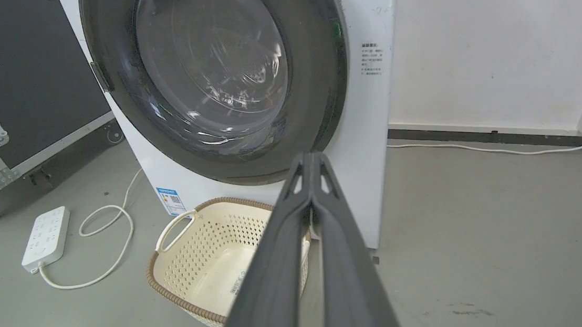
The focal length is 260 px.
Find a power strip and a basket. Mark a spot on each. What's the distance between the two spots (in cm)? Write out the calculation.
Power strip: at (44, 252), depth ~ 70.3 cm
Basket: at (195, 272), depth ~ 60.5 cm
Offset in the image plane ~ 49.3 cm
Depth offset = 70.3 - 60.5 = 9.8 cm
Total distance = sqrt(offset in the image plane**2 + depth offset**2) = sqrt(49.3**2 + 9.8**2) = 50.3 cm
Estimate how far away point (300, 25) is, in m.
0.35
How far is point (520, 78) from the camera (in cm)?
80.6
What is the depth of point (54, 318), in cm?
56.6
